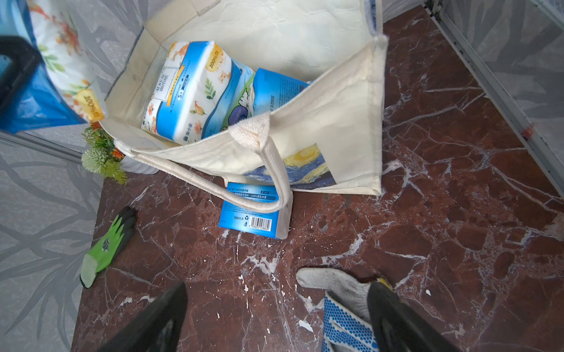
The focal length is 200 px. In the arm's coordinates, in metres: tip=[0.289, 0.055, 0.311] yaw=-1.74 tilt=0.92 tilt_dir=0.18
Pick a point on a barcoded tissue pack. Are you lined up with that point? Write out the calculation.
Barcoded tissue pack: pixel (271, 225)
Spot straight below the gripper: (345, 269)
Offset right in the picture ~ -0.112 m
Offset up in the picture ~ 0.068 m
Picture right, in the arm's axes = (cos(yaw), sin(yaw)) = (cos(-1.74), sin(-1.74)) = (-0.168, -0.986)
Picture up, in the arm's axes = (-sin(yaw), cos(yaw)) = (0.986, -0.168)
Move = offset right * picture right + offset up * picture up = -0.112 * (-0.168, -0.986) + 0.068 * (0.986, -0.168) = (0.086, 0.099) m
Goal = tip + move = (0.289, 0.055) + (0.086, 0.099) = (0.375, 0.154) m
Distance to move = sqrt(0.086**2 + 0.099**2) = 0.131 m
Lined up (within 0.02 m)? 0.131 >= 0.02, so no
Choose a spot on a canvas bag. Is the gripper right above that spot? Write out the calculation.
Canvas bag: pixel (320, 40)
Spot straight below the gripper: (345, 269)
Offset right in the picture ~ 0.020 m, after correcting for the viewing angle (in raw pixels, the point is left of the landing spot)
Offset up in the picture ~ 0.300 m
Picture right, in the arm's axes = (cos(yaw), sin(yaw)) = (cos(-1.74), sin(-1.74)) = (-0.168, -0.986)
Picture up, in the arm's axes = (-sin(yaw), cos(yaw)) = (0.986, -0.168)
Move = offset right * picture right + offset up * picture up = 0.020 * (-0.168, -0.986) + 0.300 * (0.986, -0.168) = (0.292, -0.070) m
Goal = tip + move = (0.289, 0.055) + (0.292, -0.070) = (0.581, -0.015) m
Distance to move = sqrt(0.292**2 + (-0.070)**2) = 0.300 m
Lined up (within 0.02 m)? 0.300 >= 0.02, so no
